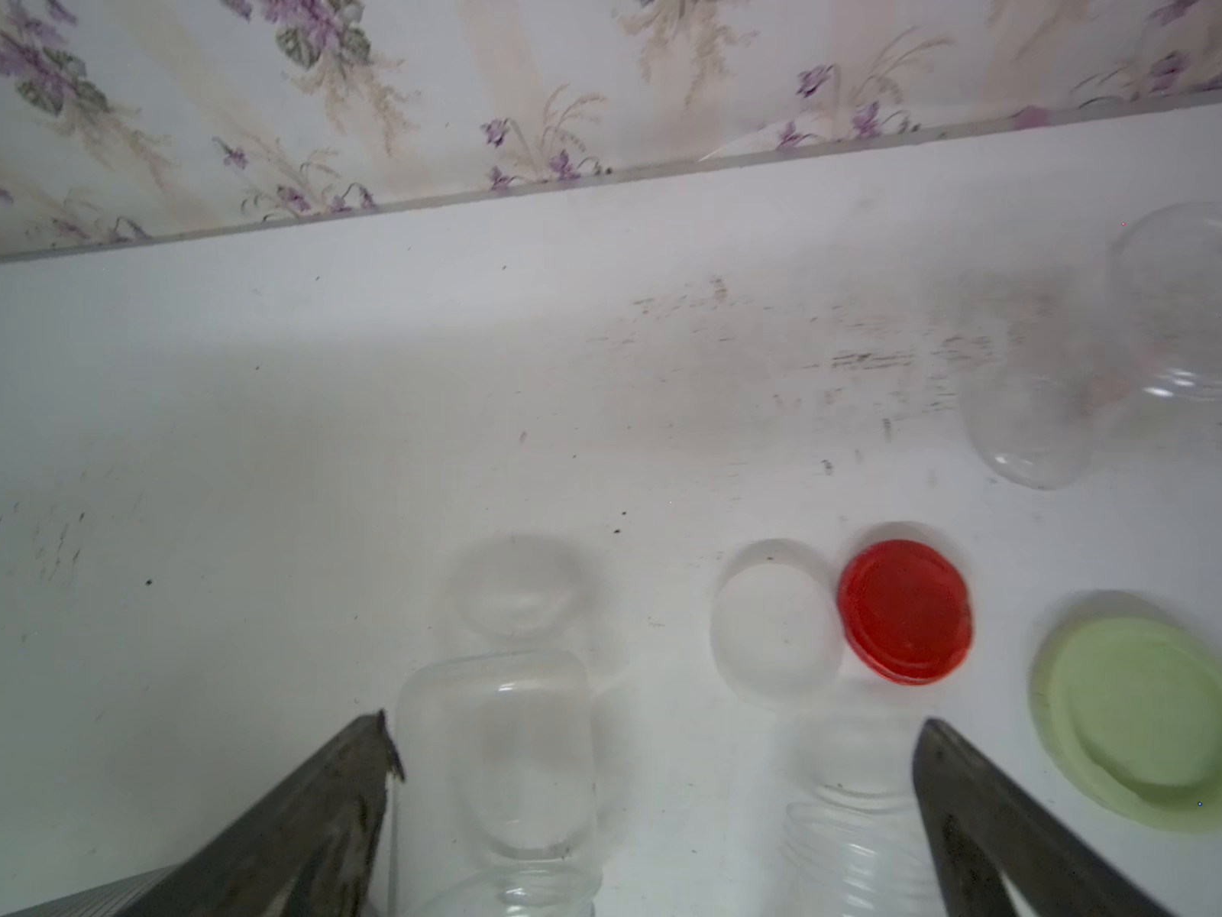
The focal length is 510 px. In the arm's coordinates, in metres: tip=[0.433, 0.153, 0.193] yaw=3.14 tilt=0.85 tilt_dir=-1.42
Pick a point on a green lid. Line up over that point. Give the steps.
Green lid: pixel (1147, 720)
Where the gripper would land: (708, 699)
Error right in the picture: about 0.195 m
Error up in the picture: about -0.006 m
Picture right, in the arm's axes = (cos(yaw), sin(yaw)) = (cos(3.14), sin(3.14)) = (-1.000, 0.002)
Picture up, in the arm's axes = (-sin(yaw), cos(yaw)) = (-0.002, -1.000)
Move = error right * picture right + error up * picture up = 0.195 * (-1.000, 0.002) + (-0.006) * (-0.002, -1.000) = (-0.195, 0.006) m
New position = tip + move = (0.433, 0.153) + (-0.195, 0.006) = (0.238, 0.159) m
Distance to move = sqrt((-0.195)^2 + 0.006^2) = 0.195 m
Already lined up (within 0.02 m)? 0.195 >= 0.02, so no
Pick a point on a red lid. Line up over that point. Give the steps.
Red lid: pixel (903, 594)
Where the gripper would land: (708, 699)
Error right in the picture: about 0.098 m
Error up in the picture: about 0.046 m
Picture right, in the arm's axes = (cos(yaw), sin(yaw)) = (cos(3.14), sin(3.14)) = (-1.000, 0.002)
Picture up, in the arm's axes = (-sin(yaw), cos(yaw)) = (-0.002, -1.000)
Move = error right * picture right + error up * picture up = 0.098 * (-1.000, 0.002) + 0.046 * (-0.002, -1.000) = (-0.098, -0.046) m
New position = tip + move = (0.433, 0.153) + (-0.098, -0.046) = (0.335, 0.107) m
Distance to move = sqrt((-0.098)^2 + (-0.046)^2) = 0.108 m
Already lined up (within 0.02 m)? 0.108 >= 0.02, so no
